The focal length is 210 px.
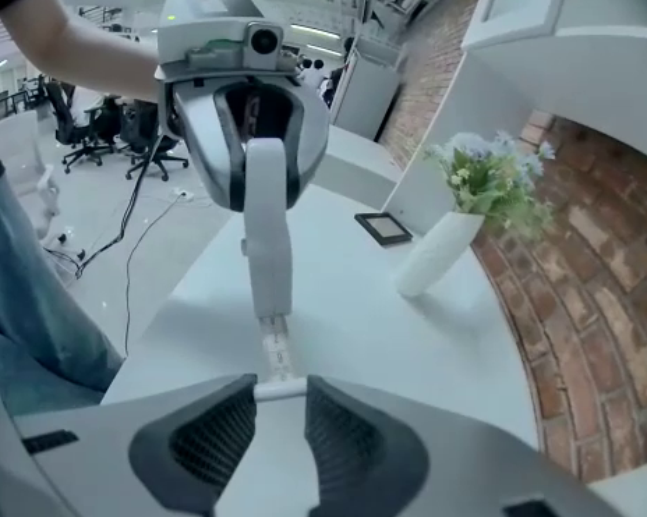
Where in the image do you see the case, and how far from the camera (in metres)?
(265,230), 0.086 metres

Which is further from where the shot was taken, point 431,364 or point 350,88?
point 350,88

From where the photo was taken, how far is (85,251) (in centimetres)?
81.4

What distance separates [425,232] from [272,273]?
2.267 ft

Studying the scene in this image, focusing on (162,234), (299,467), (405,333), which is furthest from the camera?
(162,234)

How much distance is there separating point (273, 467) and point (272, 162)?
0.26 m

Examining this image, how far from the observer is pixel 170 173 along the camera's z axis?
167.6cm

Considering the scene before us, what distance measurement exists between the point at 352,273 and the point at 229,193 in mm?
341

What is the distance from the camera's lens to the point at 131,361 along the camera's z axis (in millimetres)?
153

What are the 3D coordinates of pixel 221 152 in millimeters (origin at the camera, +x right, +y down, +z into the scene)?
(-46, -51, 86)

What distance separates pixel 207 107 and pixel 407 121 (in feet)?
6.54

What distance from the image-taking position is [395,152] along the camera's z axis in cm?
169.3

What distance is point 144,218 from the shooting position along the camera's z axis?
3.883 feet

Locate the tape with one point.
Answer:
(279,392)

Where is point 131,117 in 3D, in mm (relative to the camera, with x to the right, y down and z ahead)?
(-1775, -1462, 1325)

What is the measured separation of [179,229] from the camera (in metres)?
1.24

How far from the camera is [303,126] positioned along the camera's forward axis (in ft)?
0.36

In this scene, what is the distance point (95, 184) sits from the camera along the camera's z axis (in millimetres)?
1213

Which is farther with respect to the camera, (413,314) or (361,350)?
(413,314)
